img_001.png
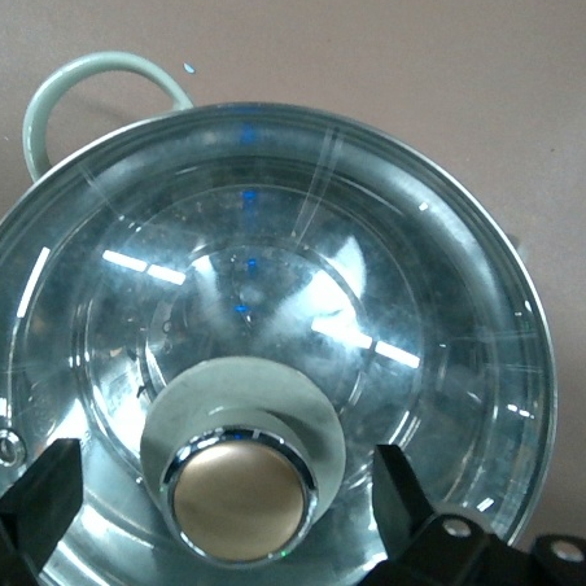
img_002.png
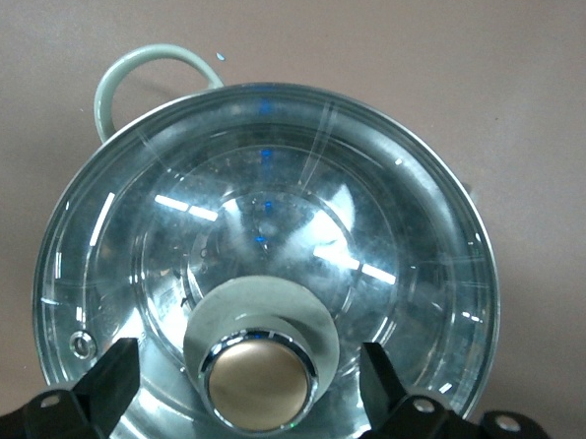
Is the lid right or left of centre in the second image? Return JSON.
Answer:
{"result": "left"}
